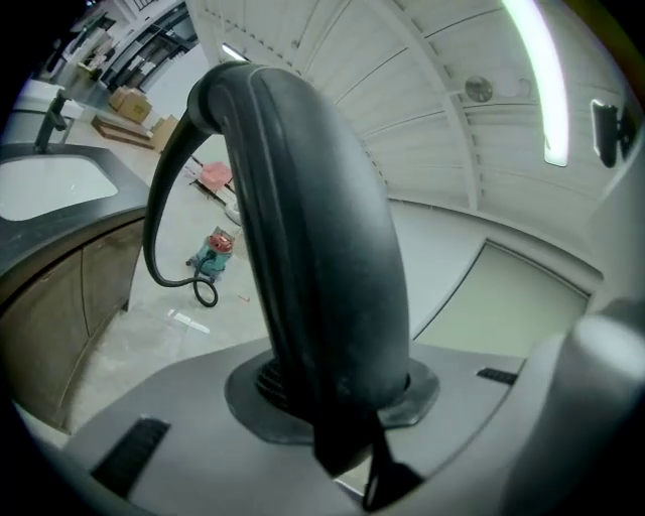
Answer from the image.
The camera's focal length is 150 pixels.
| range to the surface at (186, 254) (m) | 1.31 |
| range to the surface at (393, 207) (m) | 2.88 |
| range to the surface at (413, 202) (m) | 2.55 |
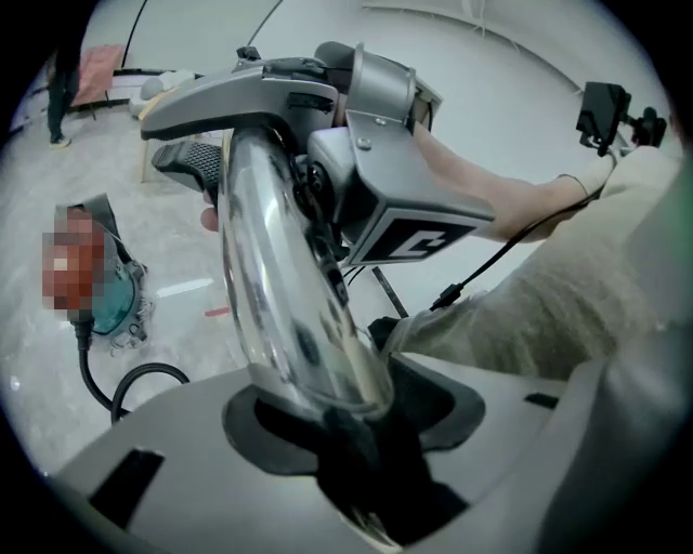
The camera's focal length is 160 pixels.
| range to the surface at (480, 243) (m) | 1.06 |
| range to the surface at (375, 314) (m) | 1.40 |
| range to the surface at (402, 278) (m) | 1.52 |
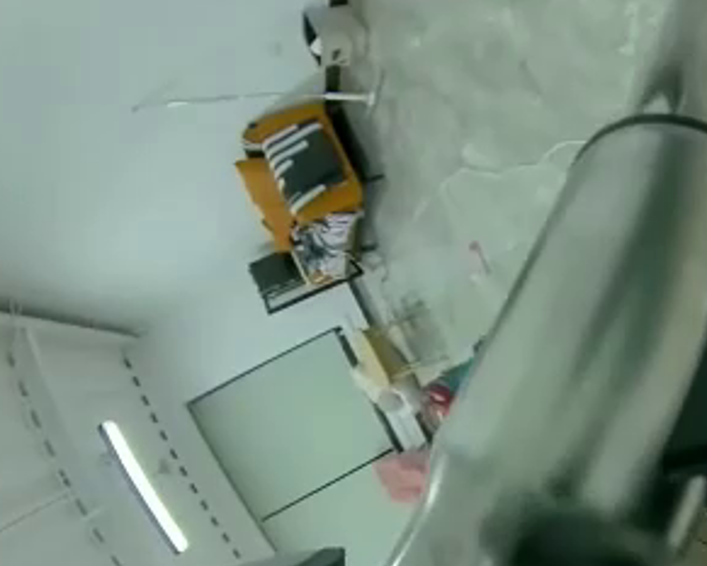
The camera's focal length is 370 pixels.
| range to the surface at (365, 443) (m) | 4.39 |
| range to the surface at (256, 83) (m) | 1.98 |
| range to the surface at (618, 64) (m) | 0.60 |
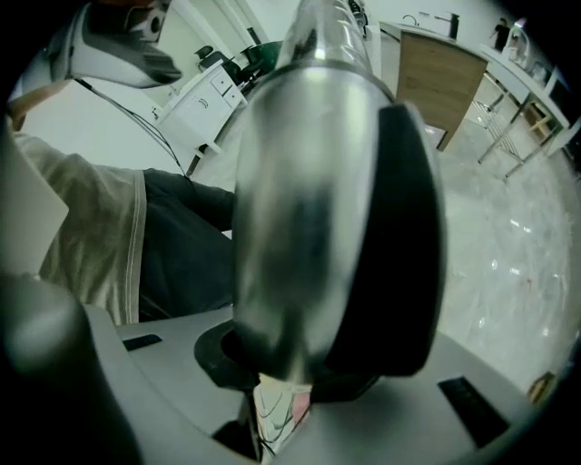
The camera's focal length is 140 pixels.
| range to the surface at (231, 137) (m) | 1.42 |
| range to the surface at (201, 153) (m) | 1.50 |
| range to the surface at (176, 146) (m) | 1.29 |
